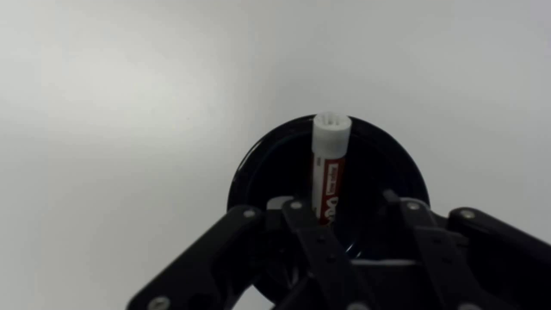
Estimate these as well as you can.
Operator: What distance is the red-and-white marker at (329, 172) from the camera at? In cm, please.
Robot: 17.3
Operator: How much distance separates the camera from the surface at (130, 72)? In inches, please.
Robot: 10.5
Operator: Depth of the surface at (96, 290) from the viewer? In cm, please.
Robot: 23.4
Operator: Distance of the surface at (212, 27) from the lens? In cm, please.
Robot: 27.5
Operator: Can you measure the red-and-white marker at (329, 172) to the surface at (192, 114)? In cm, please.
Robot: 13.9
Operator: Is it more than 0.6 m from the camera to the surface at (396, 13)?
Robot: no
